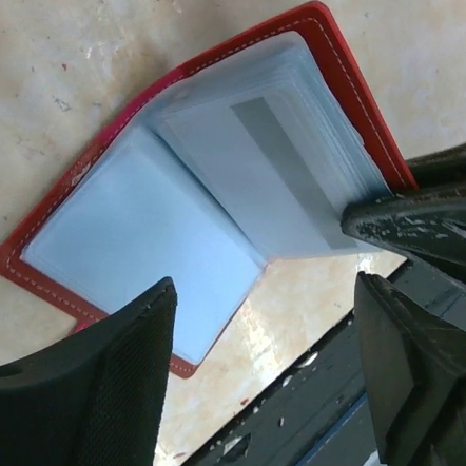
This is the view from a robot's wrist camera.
<question>Would a 3cm advance of the TCP along its approach vector fall short of the red cover seen at [309, 20]? Return a boolean.</question>
<answer>true</answer>
<question>Estimate the left/right move needed to align the gripper with the red cover seen at [309, 20].</question>
<answer>right: 1.1cm</answer>
